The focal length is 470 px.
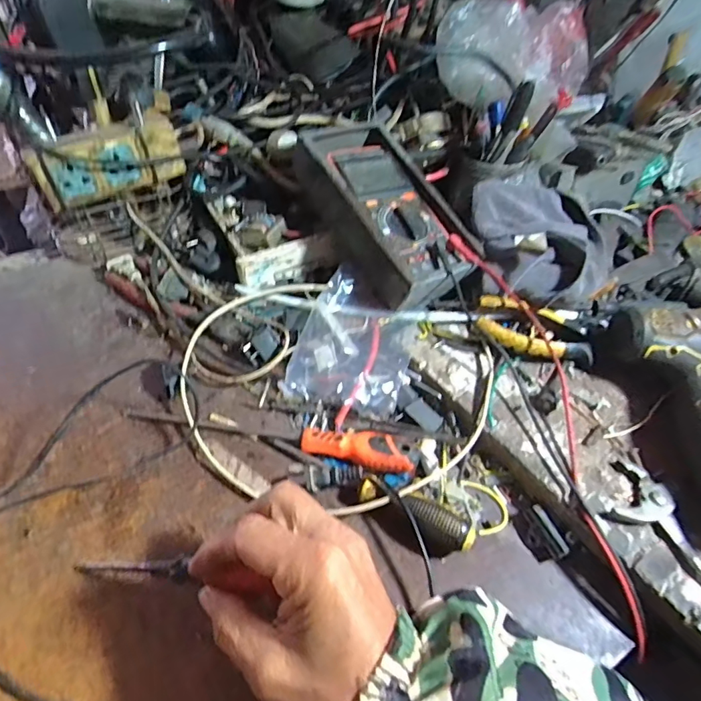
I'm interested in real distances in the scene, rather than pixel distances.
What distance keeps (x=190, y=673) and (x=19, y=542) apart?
0.15 metres

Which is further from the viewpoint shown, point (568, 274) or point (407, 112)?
point (407, 112)

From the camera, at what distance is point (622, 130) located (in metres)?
0.65

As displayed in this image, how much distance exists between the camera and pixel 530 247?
0.42 metres

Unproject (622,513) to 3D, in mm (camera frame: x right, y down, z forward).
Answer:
(191, 114, 330)

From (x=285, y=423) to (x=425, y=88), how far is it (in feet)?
1.67

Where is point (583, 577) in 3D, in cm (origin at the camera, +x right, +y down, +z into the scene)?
(16.6, 16.1, 33.4)

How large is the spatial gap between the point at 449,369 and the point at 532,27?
1.351 ft

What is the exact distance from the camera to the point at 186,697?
275 mm

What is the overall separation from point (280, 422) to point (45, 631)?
0.21 metres

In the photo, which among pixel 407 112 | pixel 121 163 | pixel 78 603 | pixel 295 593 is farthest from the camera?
pixel 407 112

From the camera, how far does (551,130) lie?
52.3 cm

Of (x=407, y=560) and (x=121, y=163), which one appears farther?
(x=121, y=163)

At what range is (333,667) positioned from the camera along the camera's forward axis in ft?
0.70

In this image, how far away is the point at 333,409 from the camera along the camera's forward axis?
0.41 m

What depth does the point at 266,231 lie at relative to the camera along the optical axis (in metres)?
0.50

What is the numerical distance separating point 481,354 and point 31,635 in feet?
1.28

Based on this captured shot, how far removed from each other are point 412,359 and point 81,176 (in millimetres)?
355

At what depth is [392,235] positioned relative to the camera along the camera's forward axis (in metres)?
0.46

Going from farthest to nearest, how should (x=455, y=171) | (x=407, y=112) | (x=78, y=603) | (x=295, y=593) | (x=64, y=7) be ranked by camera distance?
(x=407, y=112)
(x=455, y=171)
(x=64, y=7)
(x=78, y=603)
(x=295, y=593)

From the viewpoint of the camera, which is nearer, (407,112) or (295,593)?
(295,593)

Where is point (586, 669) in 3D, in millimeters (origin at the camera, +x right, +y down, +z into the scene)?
(131, 177, 260)

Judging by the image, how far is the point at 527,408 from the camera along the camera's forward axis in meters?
0.38
